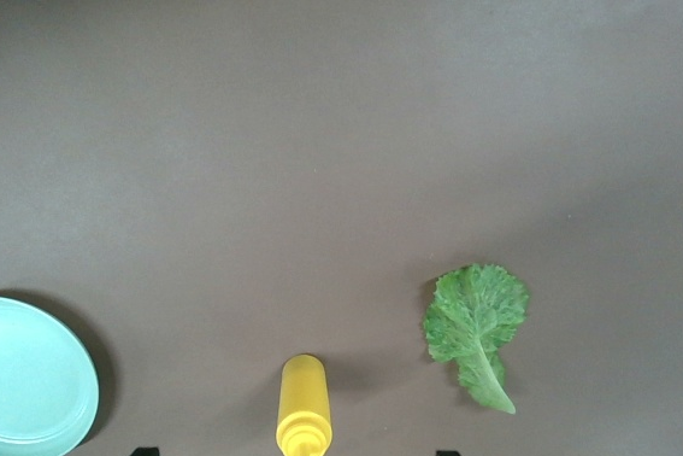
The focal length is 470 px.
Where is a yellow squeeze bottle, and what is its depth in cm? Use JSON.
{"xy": [304, 431], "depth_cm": 38.4}
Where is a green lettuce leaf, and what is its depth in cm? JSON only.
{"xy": [476, 313], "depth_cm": 49.8}
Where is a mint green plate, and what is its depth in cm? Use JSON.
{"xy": [21, 376], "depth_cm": 50.7}
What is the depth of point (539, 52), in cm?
45.4
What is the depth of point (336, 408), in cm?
54.3
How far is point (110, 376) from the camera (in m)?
0.52
